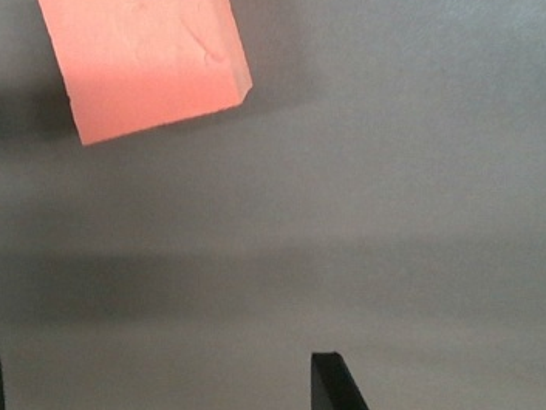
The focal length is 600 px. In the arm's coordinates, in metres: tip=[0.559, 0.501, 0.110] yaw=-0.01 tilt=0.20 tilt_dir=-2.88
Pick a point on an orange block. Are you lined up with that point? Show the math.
Orange block: pixel (136, 10)
Spot straight below the gripper: (217, 241)
Gap right in the picture ≈ -0.016 m
Gap up in the picture ≈ 0.100 m
Picture right, in the arm's axes = (cos(yaw), sin(yaw)) = (cos(-0.01), sin(-0.01)) = (1.000, -0.010)
Picture up, in the arm's axes = (-sin(yaw), cos(yaw)) = (0.010, 1.000)
Move = gap right * picture right + gap up * picture up = -0.016 * (1.000, -0.010) + 0.100 * (0.010, 1.000) = (-0.015, 0.100) m
New position = tip + move = (0.559, 0.501) + (-0.015, 0.100) = (0.544, 0.601) m
Distance to move = sqrt((-0.015)^2 + 0.100^2) = 0.101 m
Lined up (within 0.02 m)? 0.101 >= 0.02, so no
